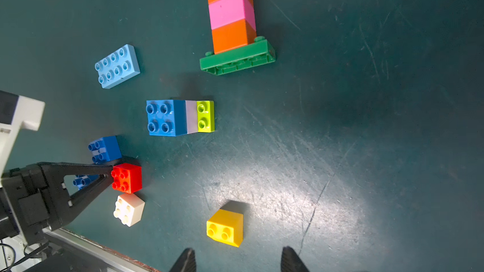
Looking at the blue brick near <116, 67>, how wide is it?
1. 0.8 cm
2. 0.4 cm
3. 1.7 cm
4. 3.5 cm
4.
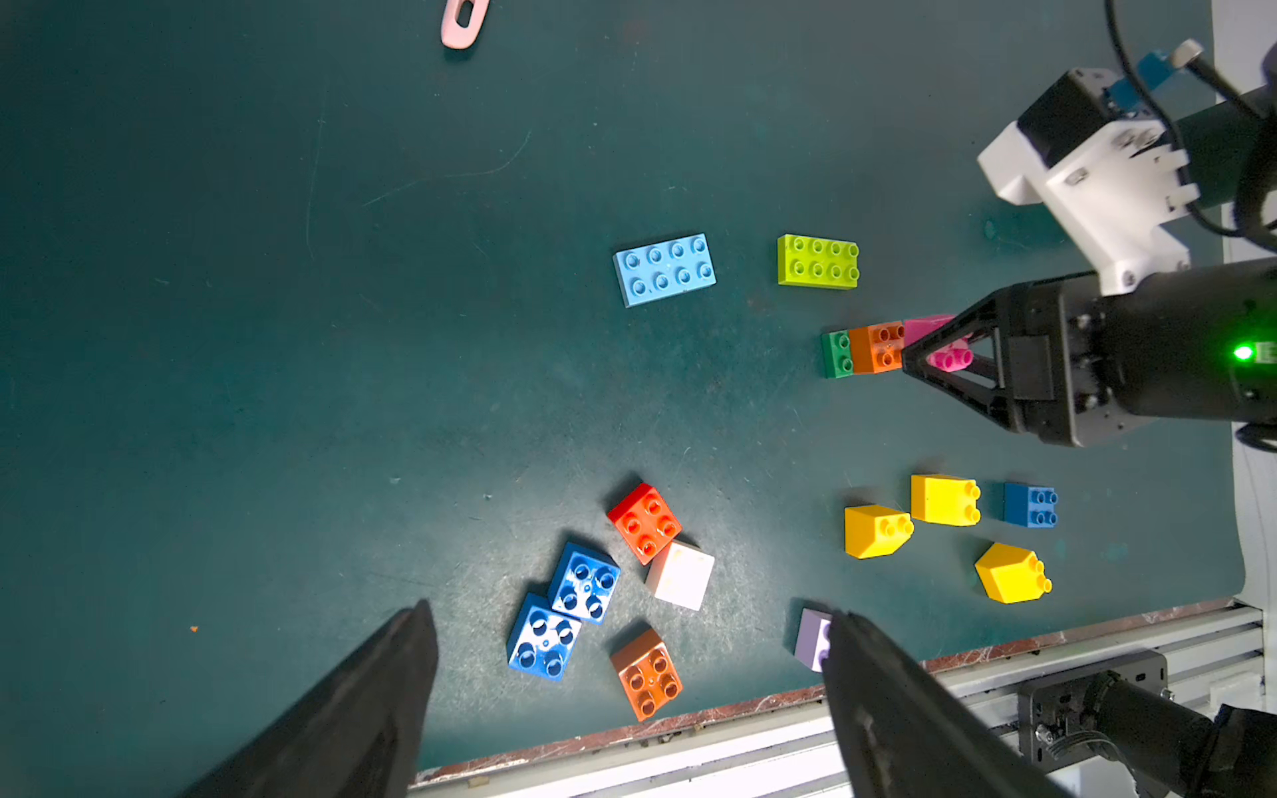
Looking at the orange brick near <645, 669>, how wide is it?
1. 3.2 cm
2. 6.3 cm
1.
